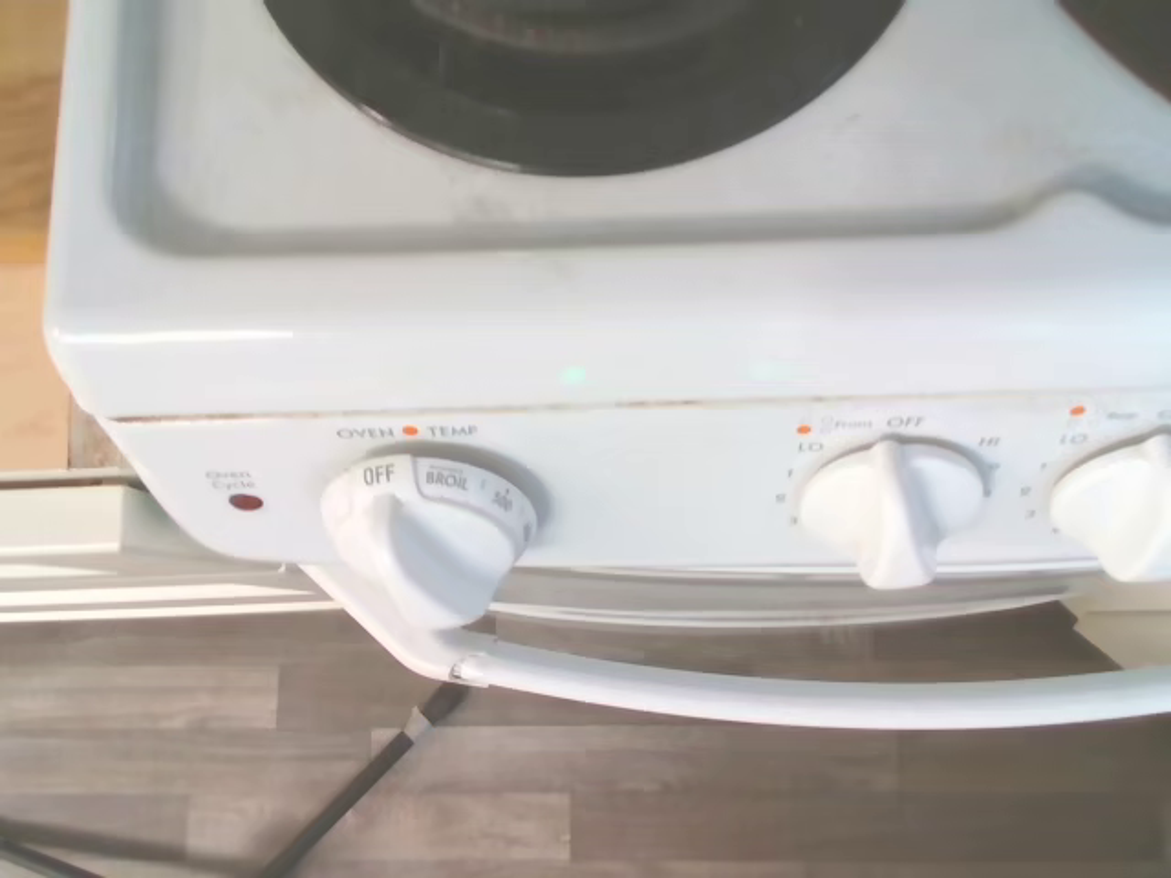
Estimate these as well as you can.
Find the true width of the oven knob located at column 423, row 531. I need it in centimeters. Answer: Looks like 5.5 cm.
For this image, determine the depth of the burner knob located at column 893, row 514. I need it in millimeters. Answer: It's 287 mm away.
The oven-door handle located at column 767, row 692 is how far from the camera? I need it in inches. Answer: Its depth is about 15.3 in.
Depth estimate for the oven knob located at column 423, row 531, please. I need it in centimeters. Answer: Maybe 29.5 cm.
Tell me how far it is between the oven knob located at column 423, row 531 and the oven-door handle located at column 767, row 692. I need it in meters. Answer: That's roughly 0.156 m.
